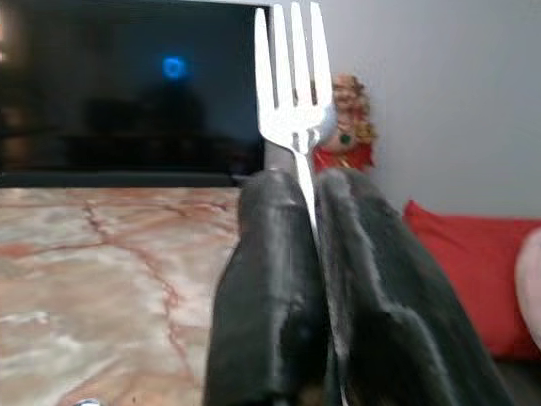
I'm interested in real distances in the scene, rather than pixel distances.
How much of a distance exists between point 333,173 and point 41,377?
1.017ft

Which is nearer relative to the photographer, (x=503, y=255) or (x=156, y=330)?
(x=156, y=330)

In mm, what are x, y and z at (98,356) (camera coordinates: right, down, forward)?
(-138, 123, 324)

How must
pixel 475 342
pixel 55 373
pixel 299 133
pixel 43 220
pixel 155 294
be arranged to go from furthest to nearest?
1. pixel 43 220
2. pixel 155 294
3. pixel 55 373
4. pixel 299 133
5. pixel 475 342

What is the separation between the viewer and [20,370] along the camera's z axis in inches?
12.01

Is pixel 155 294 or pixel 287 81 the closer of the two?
pixel 287 81

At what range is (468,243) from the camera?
0.816 meters

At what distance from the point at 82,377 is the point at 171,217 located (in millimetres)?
395

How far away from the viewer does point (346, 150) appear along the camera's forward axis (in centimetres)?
143.6

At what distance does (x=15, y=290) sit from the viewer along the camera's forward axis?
0.418 m

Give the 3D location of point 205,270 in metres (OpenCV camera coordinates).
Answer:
(-0.077, 0.079, 0.479)

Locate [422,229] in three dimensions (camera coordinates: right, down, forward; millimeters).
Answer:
(315, 55, 856)

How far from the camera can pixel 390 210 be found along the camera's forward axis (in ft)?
0.251

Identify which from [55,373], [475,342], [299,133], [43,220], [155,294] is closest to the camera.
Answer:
[475,342]

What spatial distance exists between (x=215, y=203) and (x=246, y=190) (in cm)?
69.6

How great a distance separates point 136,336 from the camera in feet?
1.149

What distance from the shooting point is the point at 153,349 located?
33.5 centimetres

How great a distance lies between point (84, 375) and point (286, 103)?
0.279 meters

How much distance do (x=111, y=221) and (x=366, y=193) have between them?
627 mm

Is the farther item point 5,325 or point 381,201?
point 5,325

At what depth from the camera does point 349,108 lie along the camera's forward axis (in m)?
1.444

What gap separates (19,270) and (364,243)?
50.7 centimetres

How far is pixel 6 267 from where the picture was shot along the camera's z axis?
46.9 cm
